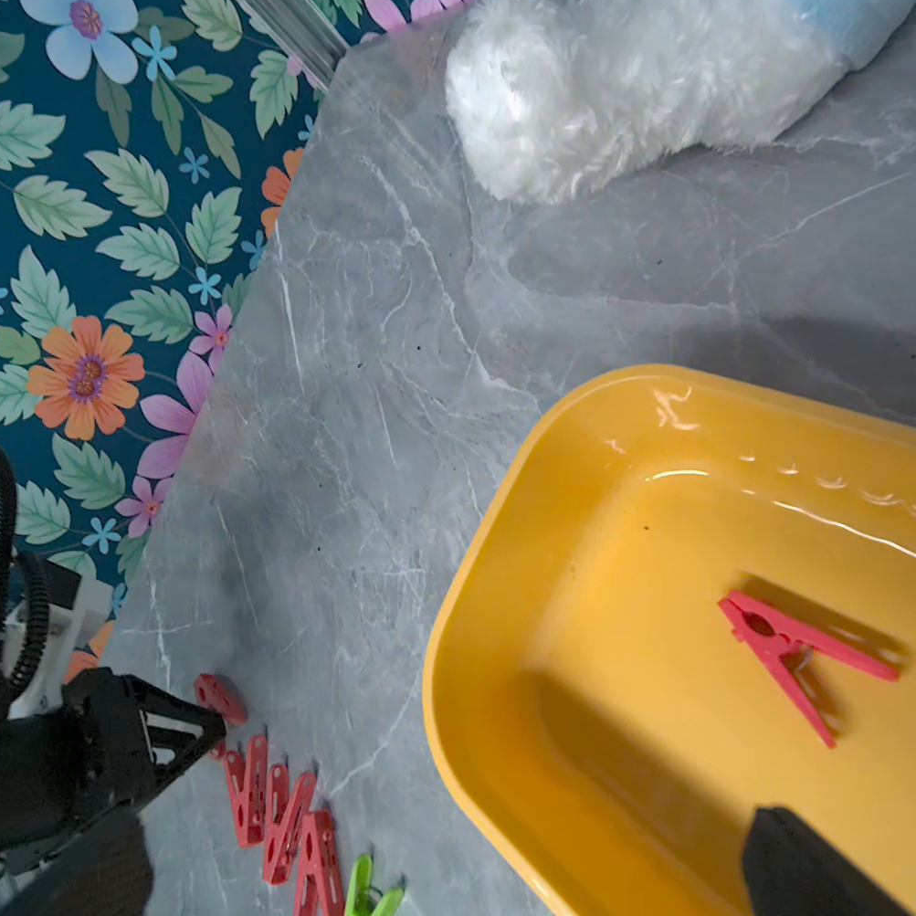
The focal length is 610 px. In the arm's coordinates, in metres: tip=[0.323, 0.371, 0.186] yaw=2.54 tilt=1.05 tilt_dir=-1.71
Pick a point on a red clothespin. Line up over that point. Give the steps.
Red clothespin: pixel (794, 658)
Spot straight below the gripper: (727, 818)
Offset right in the picture ≈ 0.031 m
Offset up in the picture ≈ 0.049 m
Picture right, in the arm's axes = (cos(yaw), sin(yaw)) = (cos(2.54), sin(2.54)) = (-0.824, 0.566)
Picture up, in the arm's axes = (-sin(yaw), cos(yaw)) = (-0.566, -0.824)
Move = offset right × picture right + offset up × picture up = 0.031 × (-0.824, 0.566) + 0.049 × (-0.566, -0.824) = (-0.053, -0.023) m
New position = tip + move = (0.323, 0.371) + (-0.053, -0.023) = (0.270, 0.348) m
Distance to move = √((-0.053)² + (-0.023)²) = 0.058 m
Lined up already (within 0.02 m)? 0.058 ≥ 0.02, so no
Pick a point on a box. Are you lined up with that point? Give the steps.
Box: pixel (478, 624)
Spot straight below the gripper: (727, 818)
Offset right in the picture ≈ -0.071 m
Offset up in the picture ≈ 0.065 m
Picture right, in the arm's axes = (cos(yaw), sin(yaw)) = (cos(2.54), sin(2.54)) = (-0.824, 0.566)
Picture up, in the arm's axes = (-sin(yaw), cos(yaw)) = (-0.566, -0.824)
Move = offset right × picture right + offset up × picture up = -0.071 × (-0.824, 0.566) + 0.065 × (-0.566, -0.824) = (0.022, -0.094) m
New position = tip + move = (0.323, 0.371) + (0.022, -0.094) = (0.345, 0.277) m
Distance to move = √(0.022² + (-0.094)²) = 0.097 m
Lined up (within 0.02 m)? 0.097 ≥ 0.02, so no
